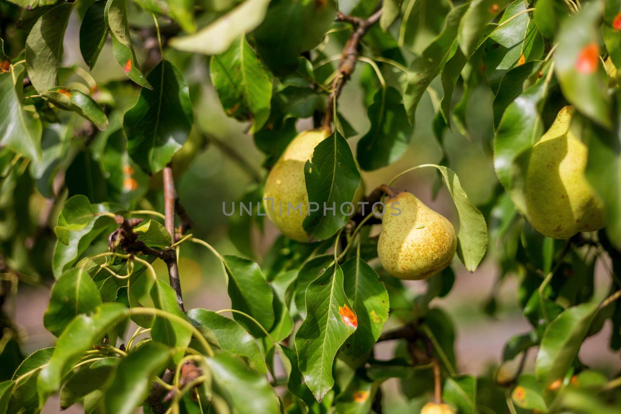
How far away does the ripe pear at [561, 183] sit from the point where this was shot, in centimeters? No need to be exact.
40 cm

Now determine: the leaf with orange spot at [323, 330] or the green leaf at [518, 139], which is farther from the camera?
The leaf with orange spot

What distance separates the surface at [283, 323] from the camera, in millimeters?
492 mm

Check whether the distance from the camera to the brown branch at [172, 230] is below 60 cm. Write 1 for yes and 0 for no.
1

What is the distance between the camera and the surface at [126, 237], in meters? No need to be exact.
0.41 m

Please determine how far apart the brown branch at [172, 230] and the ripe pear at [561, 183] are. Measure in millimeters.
249 mm

